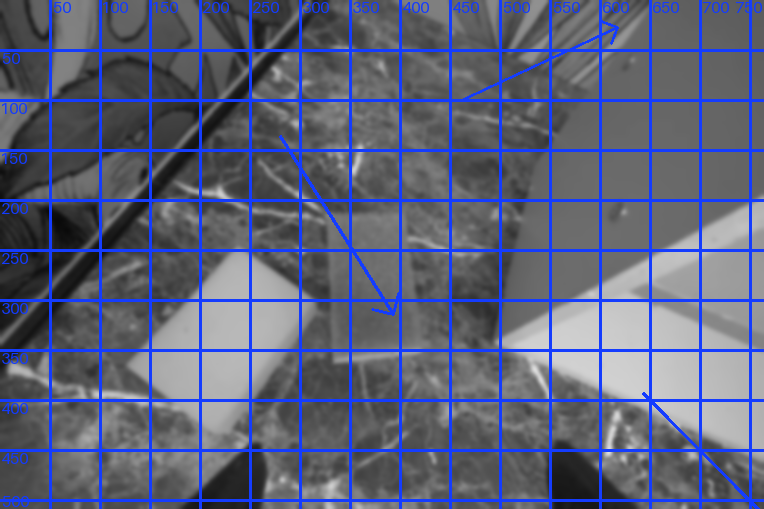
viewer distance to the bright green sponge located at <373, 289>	10.1 inches
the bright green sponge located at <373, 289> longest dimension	4.6 inches
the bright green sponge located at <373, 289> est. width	2.6 inches
